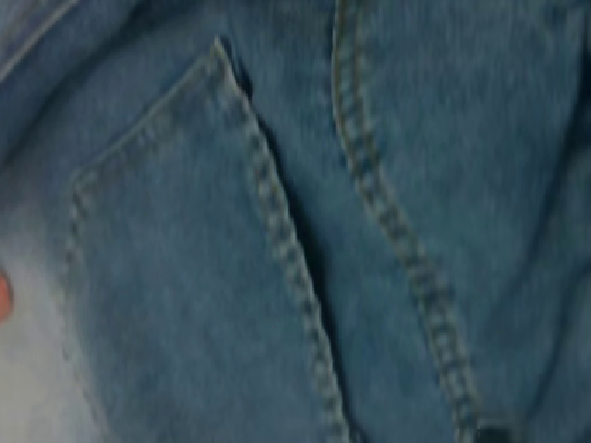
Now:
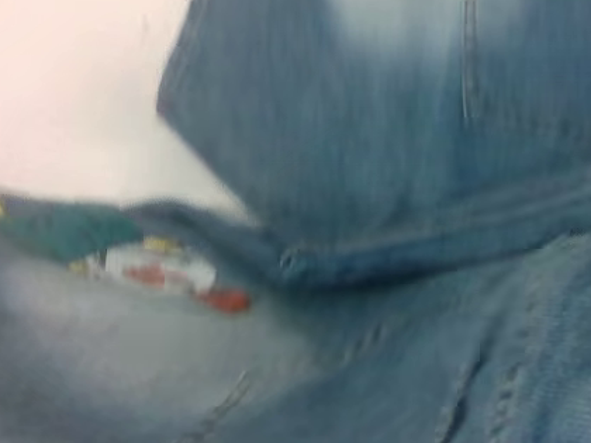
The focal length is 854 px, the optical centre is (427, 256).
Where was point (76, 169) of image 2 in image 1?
out of view
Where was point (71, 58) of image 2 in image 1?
out of view
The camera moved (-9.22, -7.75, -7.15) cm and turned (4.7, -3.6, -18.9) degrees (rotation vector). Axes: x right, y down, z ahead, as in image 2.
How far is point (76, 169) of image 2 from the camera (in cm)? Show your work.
Same point in image 1: out of view, so can't triangulate
Depth ≈ 62.5 cm
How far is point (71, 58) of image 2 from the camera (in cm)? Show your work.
Same point in image 1: out of view, so can't triangulate
Depth ≈ 65.6 cm
